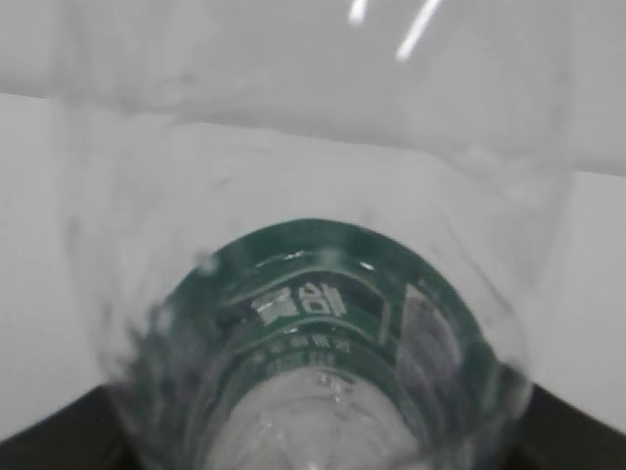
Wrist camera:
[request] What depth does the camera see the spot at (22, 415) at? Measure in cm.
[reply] I'd estimate 18.5 cm.
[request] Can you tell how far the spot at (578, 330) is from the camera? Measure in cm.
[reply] Close to 23.8 cm.
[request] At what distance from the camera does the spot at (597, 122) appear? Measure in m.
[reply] It's roughly 0.381 m from the lens.
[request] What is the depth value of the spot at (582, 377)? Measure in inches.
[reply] Its depth is about 8.5 in.
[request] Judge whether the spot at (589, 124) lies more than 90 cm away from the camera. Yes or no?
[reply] no
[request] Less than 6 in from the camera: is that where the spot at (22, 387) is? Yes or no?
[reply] no
